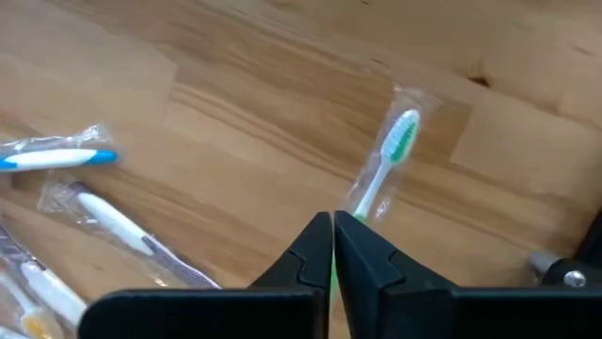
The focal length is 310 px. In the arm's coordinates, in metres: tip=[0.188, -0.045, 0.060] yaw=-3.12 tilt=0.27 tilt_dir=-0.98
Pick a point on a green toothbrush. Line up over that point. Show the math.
Green toothbrush: at (386, 161)
Where the gripper would land: (343, 185)
Offset right in the picture ≈ 0.024 m
Offset up in the picture ≈ 0.014 m
Picture right, in the arm's axes = (cos(yaw), sin(yaw)) = (cos(-3.12), sin(-3.12)) = (-1.000, -0.022)
Picture up, in the arm's axes = (-sin(yaw), cos(yaw)) = (0.022, -1.000)
Move = offset right × picture right + offset up × picture up = 0.024 × (-1.000, -0.022) + 0.014 × (0.022, -1.000) = (-0.024, -0.015) m
Target = tip + move = (0.188, -0.045) + (-0.024, -0.015) = (0.164, -0.060) m
Length of the move = √((-0.024)² + (-0.015)²) = 0.028 m
Lined up already (within 0.02 m)? 0.028 ≥ 0.02, so no
